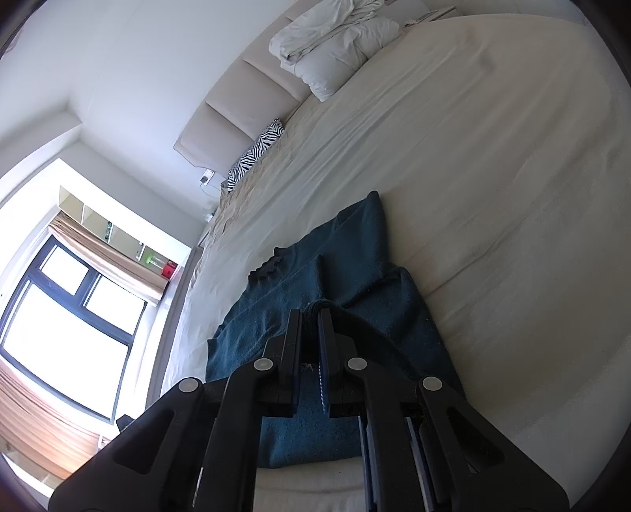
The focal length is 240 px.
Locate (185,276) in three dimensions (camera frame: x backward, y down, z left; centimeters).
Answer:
(-195.6, 18.0, 108.8)

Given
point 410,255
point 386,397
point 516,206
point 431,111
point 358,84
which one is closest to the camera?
point 386,397

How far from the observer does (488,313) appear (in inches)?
6.65

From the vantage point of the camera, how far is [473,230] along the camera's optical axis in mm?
217

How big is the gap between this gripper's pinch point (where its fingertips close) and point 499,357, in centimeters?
15.9

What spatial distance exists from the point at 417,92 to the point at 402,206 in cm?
34.0

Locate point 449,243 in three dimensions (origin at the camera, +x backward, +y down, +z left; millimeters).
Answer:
(-235, -13, -151)

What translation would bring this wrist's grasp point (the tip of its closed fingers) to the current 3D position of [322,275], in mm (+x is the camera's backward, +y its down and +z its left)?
(-237, -7, -18)

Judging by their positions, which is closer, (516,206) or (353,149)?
(516,206)

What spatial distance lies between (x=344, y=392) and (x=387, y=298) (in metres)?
0.20

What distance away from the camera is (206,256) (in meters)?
1.19

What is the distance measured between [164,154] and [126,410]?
2452 millimetres

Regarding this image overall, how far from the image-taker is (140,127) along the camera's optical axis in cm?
167.2

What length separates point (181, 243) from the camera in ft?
7.17

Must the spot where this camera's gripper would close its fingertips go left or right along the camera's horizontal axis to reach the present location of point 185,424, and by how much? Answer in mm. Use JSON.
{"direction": "left", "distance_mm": 35}

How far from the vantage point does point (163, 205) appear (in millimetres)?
2209

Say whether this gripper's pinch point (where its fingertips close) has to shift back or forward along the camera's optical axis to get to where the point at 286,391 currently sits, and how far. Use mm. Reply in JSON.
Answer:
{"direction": "back", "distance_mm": 58}

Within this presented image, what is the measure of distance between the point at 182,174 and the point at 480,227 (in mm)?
2477

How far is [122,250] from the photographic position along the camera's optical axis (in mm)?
2234

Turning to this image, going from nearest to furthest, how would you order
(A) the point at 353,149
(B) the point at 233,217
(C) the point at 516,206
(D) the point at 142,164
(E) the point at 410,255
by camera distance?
(C) the point at 516,206, (E) the point at 410,255, (A) the point at 353,149, (B) the point at 233,217, (D) the point at 142,164

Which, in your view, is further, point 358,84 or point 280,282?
point 358,84

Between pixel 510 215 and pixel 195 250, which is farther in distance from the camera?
pixel 195 250

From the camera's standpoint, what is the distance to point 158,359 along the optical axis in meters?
1.43

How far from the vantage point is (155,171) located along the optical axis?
202.0cm

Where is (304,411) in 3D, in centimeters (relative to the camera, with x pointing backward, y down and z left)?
(-25.8, 19.2, 0.7)

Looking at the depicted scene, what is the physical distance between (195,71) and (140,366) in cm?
268.8

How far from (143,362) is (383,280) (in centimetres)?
237.2
